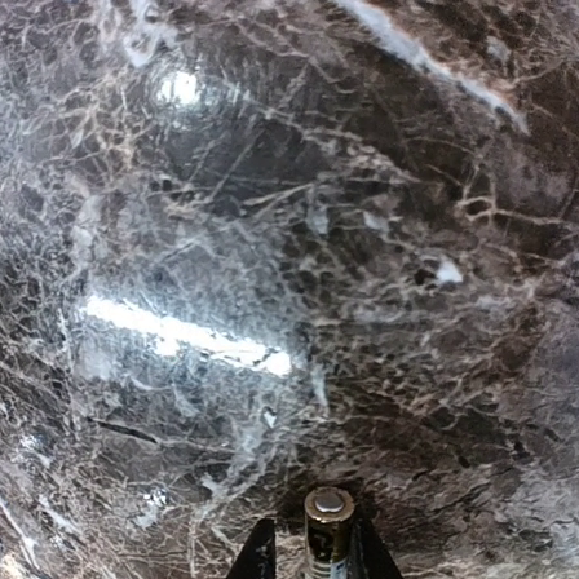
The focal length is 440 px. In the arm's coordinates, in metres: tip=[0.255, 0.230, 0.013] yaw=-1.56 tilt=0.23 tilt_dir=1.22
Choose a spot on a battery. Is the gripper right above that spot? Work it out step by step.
Battery: at (330, 507)
Going straight down, the gripper lands at: (312, 535)
Gap right in the picture ≈ 0.004 m
Gap up in the picture ≈ 0.012 m
Picture right, in the arm's axes = (cos(yaw), sin(yaw)) = (cos(-1.56), sin(-1.56)) = (0.011, -1.000)
Picture up, in the arm's axes = (-sin(yaw), cos(yaw)) = (1.000, 0.011)
Move = gap right × picture right + gap up × picture up = 0.004 × (0.011, -1.000) + 0.012 × (1.000, 0.011) = (0.012, -0.004) m
Target = tip + move = (0.255, 0.230) + (0.012, -0.004) = (0.267, 0.226) m
Length of the move = √(0.012² + (-0.004)²) = 0.013 m
Lined up (within 0.02 m)? 0.013 < 0.02, so yes
